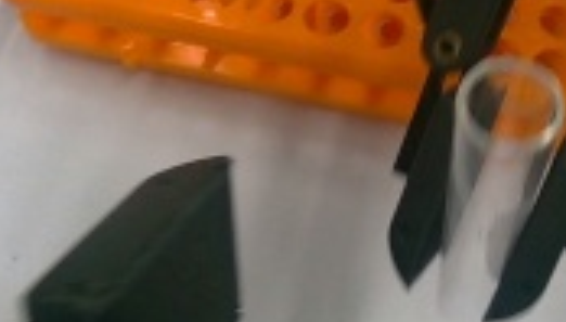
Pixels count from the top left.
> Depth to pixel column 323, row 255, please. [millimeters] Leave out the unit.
279
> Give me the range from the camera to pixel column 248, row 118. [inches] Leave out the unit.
12.2
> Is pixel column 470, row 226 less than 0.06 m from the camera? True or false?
false
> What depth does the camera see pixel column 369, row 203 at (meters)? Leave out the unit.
0.287
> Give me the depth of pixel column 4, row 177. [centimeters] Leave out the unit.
30.6
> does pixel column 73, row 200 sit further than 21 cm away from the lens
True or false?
true
